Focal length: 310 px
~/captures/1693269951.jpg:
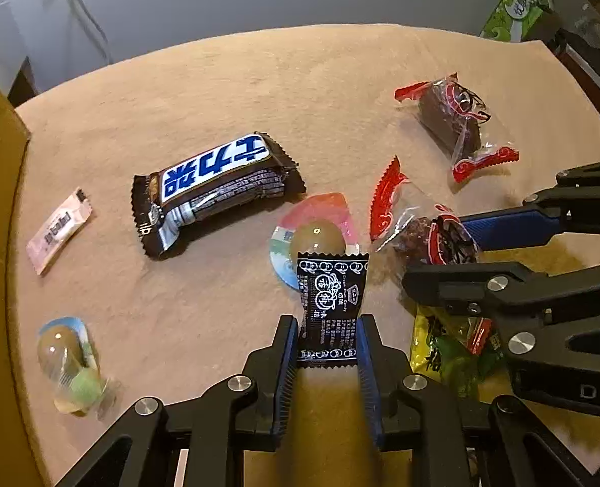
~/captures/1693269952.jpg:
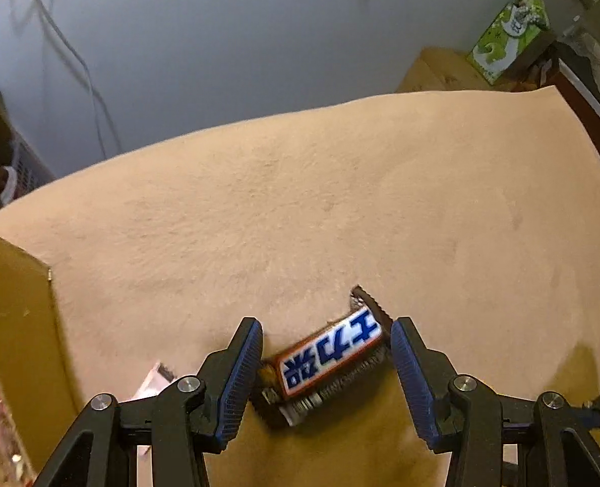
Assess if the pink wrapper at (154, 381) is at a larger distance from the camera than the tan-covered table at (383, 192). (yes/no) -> no
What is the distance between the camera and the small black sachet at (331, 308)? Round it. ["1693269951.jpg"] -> roughly 12 cm
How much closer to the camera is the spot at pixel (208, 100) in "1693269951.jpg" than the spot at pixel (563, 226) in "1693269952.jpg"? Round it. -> 5 cm
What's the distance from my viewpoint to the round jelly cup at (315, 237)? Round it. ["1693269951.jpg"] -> roughly 13 cm
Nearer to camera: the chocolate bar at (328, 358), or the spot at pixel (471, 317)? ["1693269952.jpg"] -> the chocolate bar at (328, 358)
